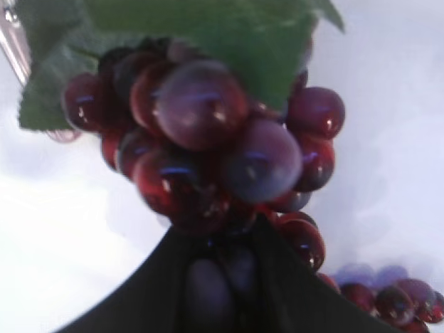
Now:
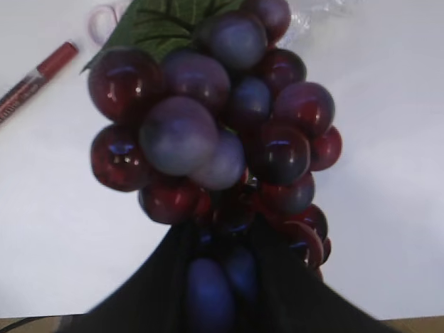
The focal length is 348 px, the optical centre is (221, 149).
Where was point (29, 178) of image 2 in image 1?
out of view
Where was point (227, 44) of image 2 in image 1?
moved
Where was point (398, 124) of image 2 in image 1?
out of view
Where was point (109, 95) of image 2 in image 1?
moved
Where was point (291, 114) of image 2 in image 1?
moved
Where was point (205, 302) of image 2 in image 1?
moved
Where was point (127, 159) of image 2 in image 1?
moved
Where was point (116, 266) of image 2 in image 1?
[39, 319]
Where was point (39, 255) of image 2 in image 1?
out of view
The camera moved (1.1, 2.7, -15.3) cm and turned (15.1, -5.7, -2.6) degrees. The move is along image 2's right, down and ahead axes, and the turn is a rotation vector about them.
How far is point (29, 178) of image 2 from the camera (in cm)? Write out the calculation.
In image 1: out of view, so can't triangulate
Depth by eye ≈ 30.7 cm
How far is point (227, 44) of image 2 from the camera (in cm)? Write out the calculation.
In image 1: it moved, so can't triangulate
Depth by eye ≈ 9.8 cm
